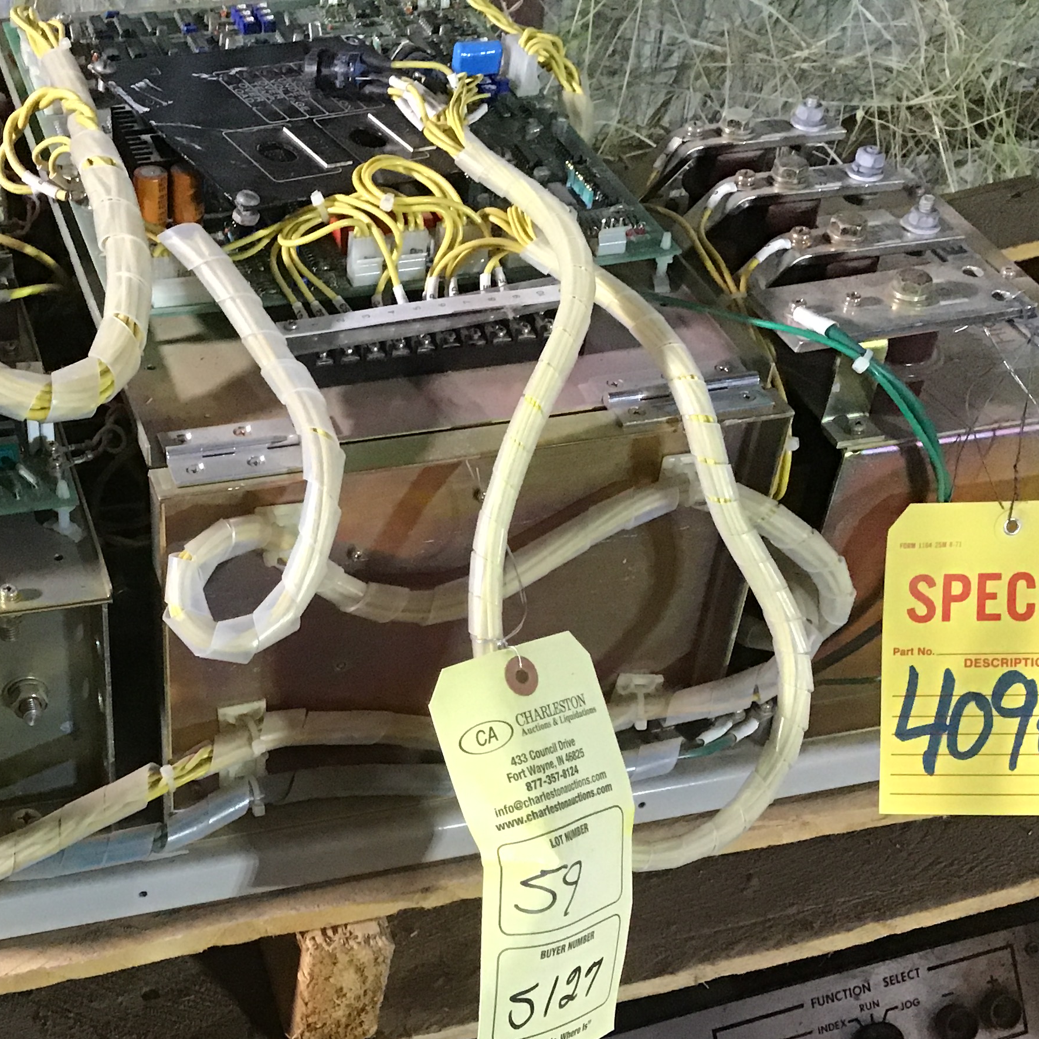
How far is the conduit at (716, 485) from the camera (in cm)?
67.8
